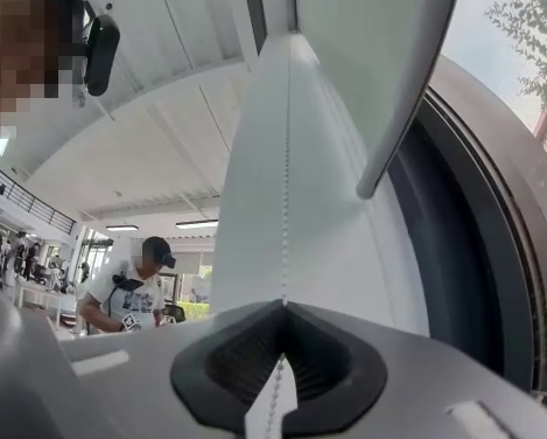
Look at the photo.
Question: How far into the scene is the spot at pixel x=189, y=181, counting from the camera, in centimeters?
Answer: It's 260.0 cm away.

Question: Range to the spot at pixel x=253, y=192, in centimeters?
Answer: 21.7 cm.

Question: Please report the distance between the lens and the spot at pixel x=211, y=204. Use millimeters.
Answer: Looks like 2973 mm.

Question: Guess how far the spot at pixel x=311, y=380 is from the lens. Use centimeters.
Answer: It's roughly 7.2 cm from the lens.

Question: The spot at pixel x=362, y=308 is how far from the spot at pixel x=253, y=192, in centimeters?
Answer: It comes to 17.5 cm.

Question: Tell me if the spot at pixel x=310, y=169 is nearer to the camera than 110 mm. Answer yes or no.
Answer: no

